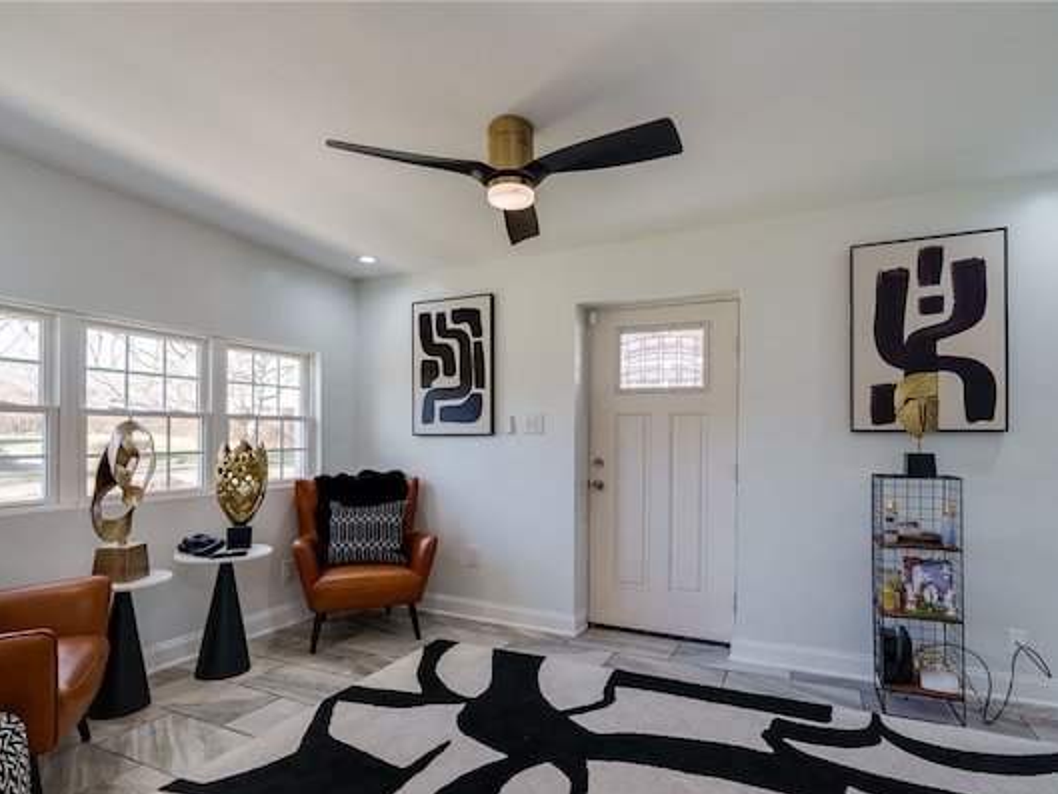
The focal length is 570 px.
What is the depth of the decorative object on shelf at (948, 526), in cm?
260.4
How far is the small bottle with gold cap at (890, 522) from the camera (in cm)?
279.3
